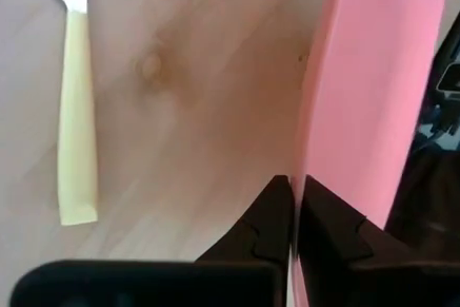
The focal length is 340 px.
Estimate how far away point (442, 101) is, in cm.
36.9
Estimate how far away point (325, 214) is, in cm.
7.5
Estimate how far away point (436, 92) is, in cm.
37.3
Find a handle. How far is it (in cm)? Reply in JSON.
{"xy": [77, 148], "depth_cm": 18.3}
